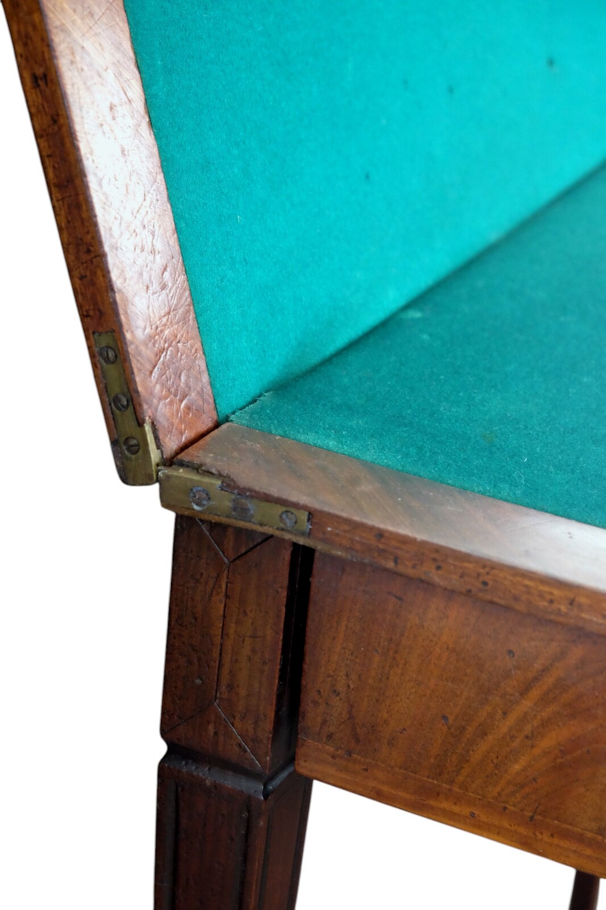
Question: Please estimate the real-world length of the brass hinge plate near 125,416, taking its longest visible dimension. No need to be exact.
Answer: 5 centimeters.

